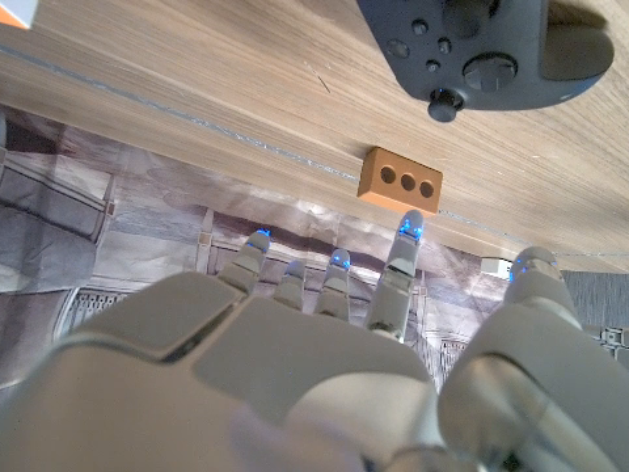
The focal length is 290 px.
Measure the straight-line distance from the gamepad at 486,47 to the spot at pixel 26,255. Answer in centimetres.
72.9 cm
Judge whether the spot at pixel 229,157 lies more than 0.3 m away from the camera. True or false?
true
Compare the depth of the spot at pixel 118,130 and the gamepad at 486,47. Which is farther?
the spot at pixel 118,130
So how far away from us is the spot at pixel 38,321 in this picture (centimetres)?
57.8 cm
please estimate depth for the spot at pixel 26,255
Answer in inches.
22.8 in
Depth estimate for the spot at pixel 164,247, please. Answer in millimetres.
643 mm
